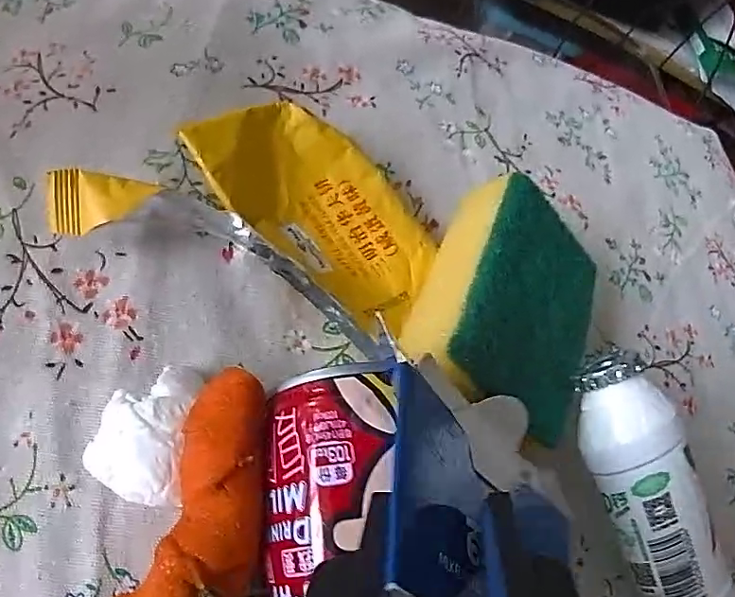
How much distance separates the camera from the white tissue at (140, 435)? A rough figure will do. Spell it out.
one hundred forty millimetres
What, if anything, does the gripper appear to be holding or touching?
The gripper's dark jaws appear to be around an open blue carton.
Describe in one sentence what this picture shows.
A mix of household items and packaging, including a sponge, a can, a carrot-like orange object, a bottle, a torn wrapper and a blue carton, lies on a floral cloth.
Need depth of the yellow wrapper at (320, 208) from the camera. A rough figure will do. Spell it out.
two hundred eight millimetres
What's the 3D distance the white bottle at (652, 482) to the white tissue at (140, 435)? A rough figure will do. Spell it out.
one hundred fifty-six millimetres
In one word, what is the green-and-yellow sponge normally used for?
Cleaning
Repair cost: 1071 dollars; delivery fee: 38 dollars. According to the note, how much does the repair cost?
1071 dollars
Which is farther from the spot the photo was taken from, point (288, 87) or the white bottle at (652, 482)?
point (288, 87)
